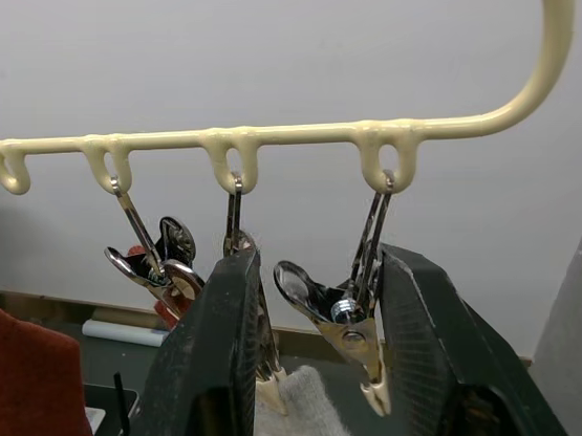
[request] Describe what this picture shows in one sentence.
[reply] Shiny metal clips hang from loops on a cream-coloured rail against a pale wall, with dark gripper fingers reaching up and a grey piece of fabric held in one of the clips.
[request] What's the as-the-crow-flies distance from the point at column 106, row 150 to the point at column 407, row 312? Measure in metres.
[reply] 0.104
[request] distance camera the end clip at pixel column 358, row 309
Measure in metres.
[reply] 0.114
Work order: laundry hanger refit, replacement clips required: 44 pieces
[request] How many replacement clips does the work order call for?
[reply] 44 pieces
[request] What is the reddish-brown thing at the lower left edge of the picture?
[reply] A piece of fabric
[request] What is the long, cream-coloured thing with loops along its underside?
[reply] A hanging rail
